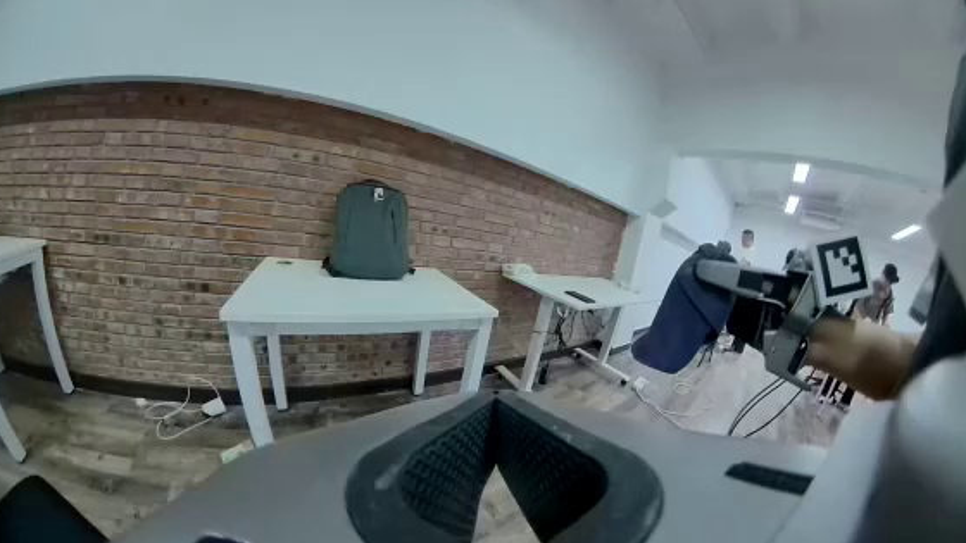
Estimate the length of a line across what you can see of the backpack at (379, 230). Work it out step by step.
Physical size ~ 28.2 cm
Edges: (333, 230), (407, 230)
Size in pixels = 407 - 333 = 74 px
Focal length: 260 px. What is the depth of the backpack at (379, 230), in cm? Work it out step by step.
Depth = focal length * physical size / size in pixels = 260 * 28.2 / 74 = 99.1 cm
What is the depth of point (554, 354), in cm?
212.8
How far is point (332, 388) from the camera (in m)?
1.158
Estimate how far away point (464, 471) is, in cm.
8.2
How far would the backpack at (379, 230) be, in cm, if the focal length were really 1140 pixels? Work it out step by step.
Depth = focal length * physical size / size in pixels = 1140 * 28.2 / 74 = 434.4 cm
